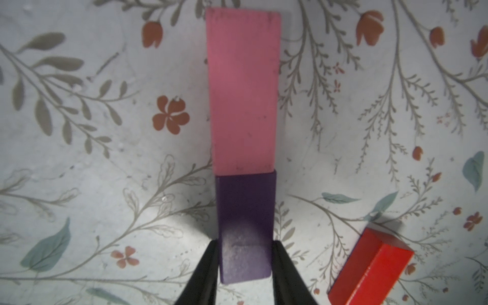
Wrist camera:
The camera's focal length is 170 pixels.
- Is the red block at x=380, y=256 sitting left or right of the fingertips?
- right
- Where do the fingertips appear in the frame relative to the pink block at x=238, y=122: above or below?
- In the frame, the fingertips are below the pink block at x=238, y=122.
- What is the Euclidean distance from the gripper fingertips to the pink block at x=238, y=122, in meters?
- Estimated at 0.067 m.
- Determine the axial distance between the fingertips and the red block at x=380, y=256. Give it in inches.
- 0.2 in ahead.
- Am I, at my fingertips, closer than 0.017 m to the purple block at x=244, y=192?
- no
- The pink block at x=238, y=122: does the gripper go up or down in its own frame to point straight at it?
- Move up.
